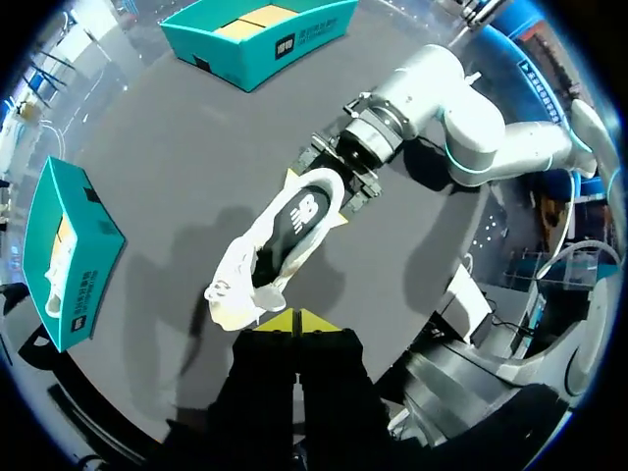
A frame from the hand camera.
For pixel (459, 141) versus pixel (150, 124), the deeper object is pixel (150, 124).
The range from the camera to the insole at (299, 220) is 12.5 inches.
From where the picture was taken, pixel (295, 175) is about 11.8 inches away.
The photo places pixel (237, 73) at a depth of 11.5 inches.
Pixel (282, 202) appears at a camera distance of 10.8 inches.
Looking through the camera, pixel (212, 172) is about 13.3 inches away.
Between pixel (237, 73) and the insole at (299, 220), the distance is 12.2 inches.
